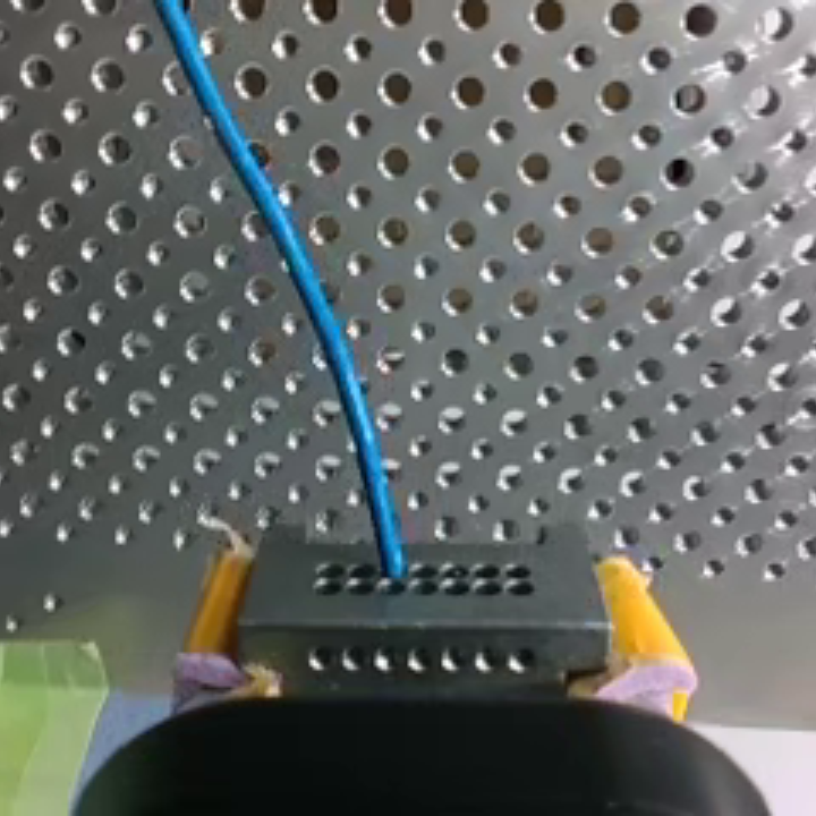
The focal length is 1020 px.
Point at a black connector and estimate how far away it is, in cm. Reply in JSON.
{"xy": [368, 647], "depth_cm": 10.9}
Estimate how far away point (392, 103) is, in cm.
28.3
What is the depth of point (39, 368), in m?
0.33
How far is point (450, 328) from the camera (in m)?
0.31
